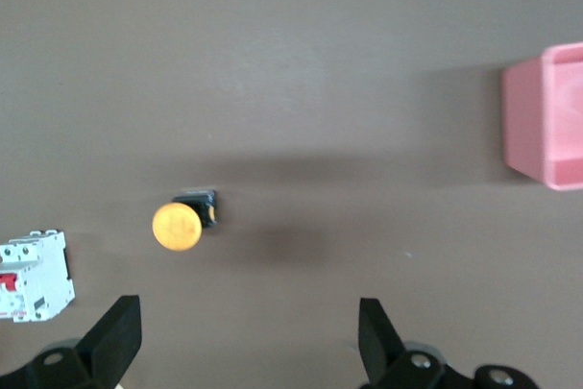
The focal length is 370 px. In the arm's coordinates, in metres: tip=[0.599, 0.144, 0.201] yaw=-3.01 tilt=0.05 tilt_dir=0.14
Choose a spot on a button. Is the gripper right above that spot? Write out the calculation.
Button: at (178, 225)
Spot straight below the gripper: (275, 208)
Gap right in the image ~ -0.073 m
Gap up in the image ~ 0.003 m
Image right, in the arm's axes = (cos(yaw), sin(yaw)) = (cos(-3.01), sin(-3.01)) = (-0.991, -0.131)
Image up, in the arm's axes = (-sin(yaw), cos(yaw)) = (0.131, -0.991)
Move = gap right * image right + gap up * image up = -0.073 * (-0.991, -0.131) + 0.003 * (0.131, -0.991) = (0.073, 0.007) m
Target = tip + move = (0.599, 0.144) + (0.073, 0.007) = (0.672, 0.151) m
Length of the move = sqrt(0.073**2 + 0.007**2) = 0.073 m
Lined up (within 0.02 m)? 0.073 >= 0.02, so no
